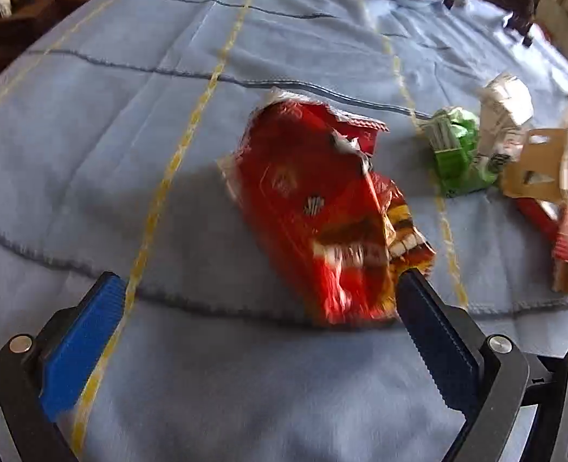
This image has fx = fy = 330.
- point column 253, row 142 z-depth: 0.129 m
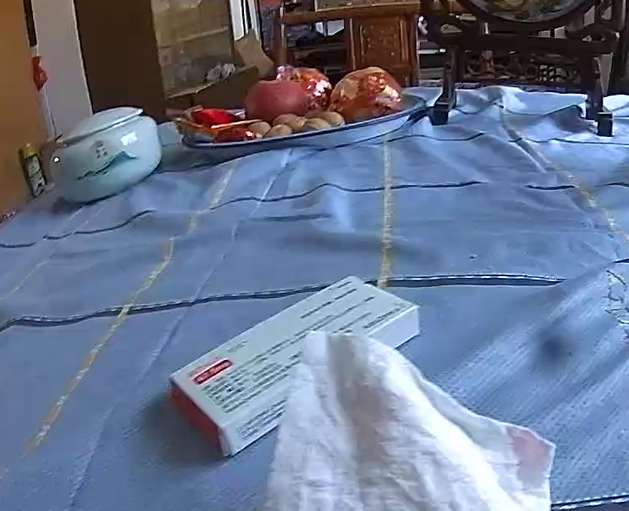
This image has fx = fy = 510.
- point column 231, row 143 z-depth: 0.561 m
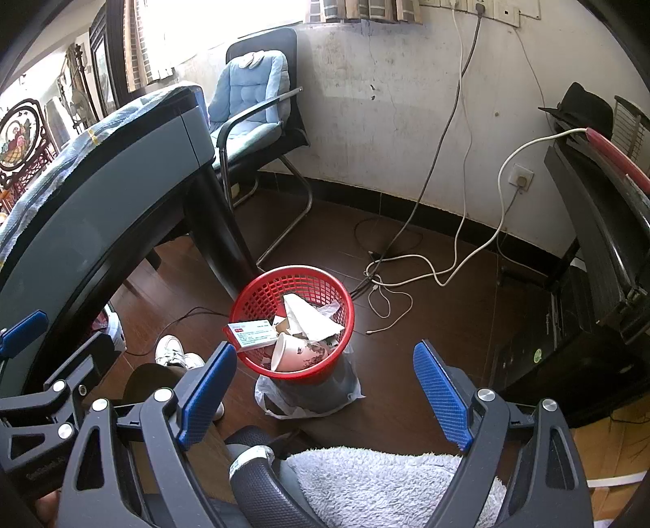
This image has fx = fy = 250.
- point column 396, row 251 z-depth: 0.996 m
